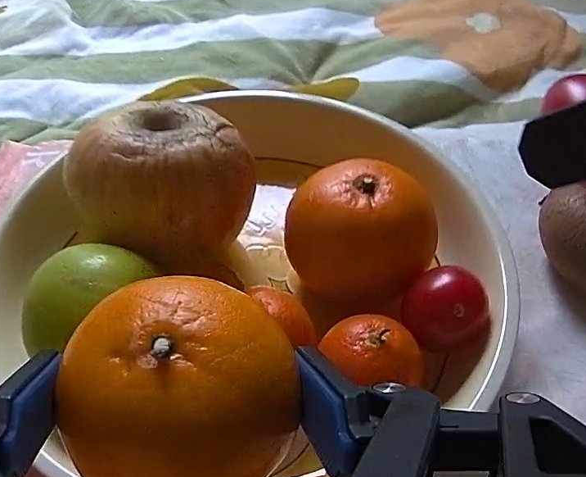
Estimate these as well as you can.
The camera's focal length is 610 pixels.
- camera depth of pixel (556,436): 0.093 m
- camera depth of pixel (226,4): 0.792 m
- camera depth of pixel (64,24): 0.763 m
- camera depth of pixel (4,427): 0.094 m
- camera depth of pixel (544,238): 0.250 m
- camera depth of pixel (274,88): 0.686 m
